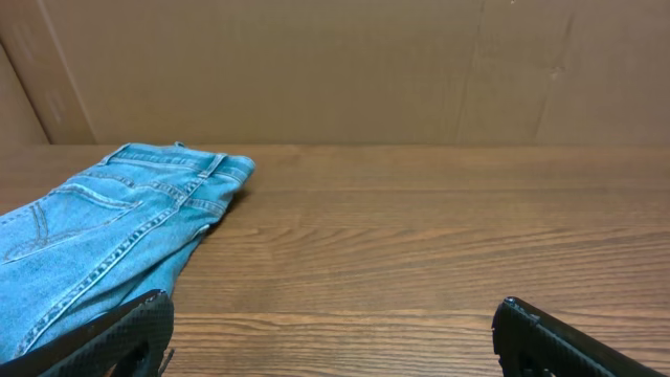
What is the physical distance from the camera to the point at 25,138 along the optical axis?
607 mm

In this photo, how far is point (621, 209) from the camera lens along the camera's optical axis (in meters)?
0.44

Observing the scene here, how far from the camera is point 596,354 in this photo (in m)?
0.06

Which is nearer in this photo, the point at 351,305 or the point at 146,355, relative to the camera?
the point at 146,355

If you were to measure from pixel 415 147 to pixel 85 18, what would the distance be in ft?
1.88

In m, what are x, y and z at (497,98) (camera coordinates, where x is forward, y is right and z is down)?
(0.578, 0.276, -0.155)

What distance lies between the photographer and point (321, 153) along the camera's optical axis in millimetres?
587

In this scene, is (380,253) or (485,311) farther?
(380,253)

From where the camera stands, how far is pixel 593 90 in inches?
22.45

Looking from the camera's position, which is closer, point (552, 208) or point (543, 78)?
point (552, 208)

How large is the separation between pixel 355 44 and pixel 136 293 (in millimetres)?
449

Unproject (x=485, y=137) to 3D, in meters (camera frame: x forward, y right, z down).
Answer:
(0.616, 0.271, -0.094)

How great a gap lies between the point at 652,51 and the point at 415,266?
0.55 m

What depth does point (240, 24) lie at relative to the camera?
52.4 centimetres

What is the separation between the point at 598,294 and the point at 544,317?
31.9 cm

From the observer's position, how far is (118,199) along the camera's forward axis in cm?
38.8

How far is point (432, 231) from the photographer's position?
40.0 cm

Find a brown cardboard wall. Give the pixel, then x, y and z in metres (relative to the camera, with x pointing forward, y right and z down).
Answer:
(313,63), at (0.551, -0.037, -0.205)
